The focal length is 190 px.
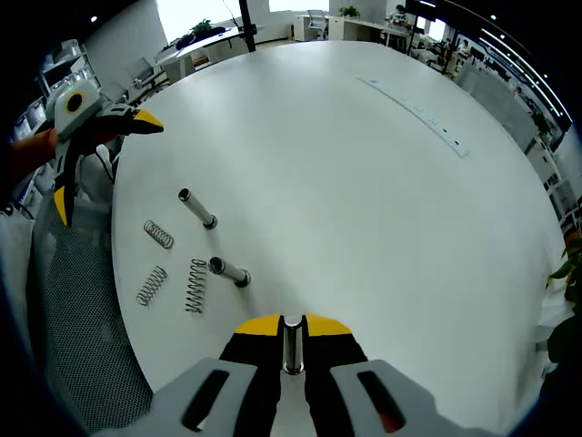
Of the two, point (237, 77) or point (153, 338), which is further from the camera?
point (237, 77)

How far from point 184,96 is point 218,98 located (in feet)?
0.511

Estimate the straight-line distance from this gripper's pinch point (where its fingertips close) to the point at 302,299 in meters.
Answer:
0.038

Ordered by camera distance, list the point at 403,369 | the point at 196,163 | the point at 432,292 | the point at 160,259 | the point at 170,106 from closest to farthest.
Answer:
the point at 403,369, the point at 432,292, the point at 160,259, the point at 196,163, the point at 170,106

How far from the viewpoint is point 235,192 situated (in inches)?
8.38

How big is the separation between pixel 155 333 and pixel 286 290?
16.3 centimetres

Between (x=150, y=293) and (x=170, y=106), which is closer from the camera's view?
(x=150, y=293)

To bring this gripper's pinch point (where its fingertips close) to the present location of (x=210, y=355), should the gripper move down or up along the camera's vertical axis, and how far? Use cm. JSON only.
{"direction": "down", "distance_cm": 6.3}

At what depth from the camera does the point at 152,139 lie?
0.286 metres

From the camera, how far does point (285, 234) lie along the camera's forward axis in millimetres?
189

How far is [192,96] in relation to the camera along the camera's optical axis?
0.349 m

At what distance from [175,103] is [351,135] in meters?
0.442

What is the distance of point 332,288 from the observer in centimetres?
16.6

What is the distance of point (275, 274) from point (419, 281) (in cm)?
14.7

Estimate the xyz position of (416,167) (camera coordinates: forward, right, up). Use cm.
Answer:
(21.9, 16.8, 8.0)

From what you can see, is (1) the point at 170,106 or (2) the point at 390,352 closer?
(2) the point at 390,352

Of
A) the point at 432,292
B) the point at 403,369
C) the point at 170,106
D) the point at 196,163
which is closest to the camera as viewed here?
the point at 403,369

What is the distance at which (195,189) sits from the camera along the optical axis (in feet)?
0.720

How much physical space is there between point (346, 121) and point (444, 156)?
0.572 ft

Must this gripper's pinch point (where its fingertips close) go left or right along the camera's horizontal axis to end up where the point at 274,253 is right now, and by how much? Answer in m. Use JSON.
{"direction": "left", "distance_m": 0.024}

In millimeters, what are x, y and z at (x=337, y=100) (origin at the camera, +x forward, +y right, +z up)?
(287, 78, 226)

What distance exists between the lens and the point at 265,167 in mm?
226

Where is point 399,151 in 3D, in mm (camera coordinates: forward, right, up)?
(231, 151, 107)

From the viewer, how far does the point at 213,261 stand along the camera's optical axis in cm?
12.0

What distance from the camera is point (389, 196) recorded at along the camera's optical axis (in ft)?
0.662

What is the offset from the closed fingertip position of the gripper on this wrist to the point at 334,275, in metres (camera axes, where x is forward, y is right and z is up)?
(0.045, 0.032, 0.016)

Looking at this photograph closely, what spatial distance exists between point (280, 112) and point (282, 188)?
0.157 metres
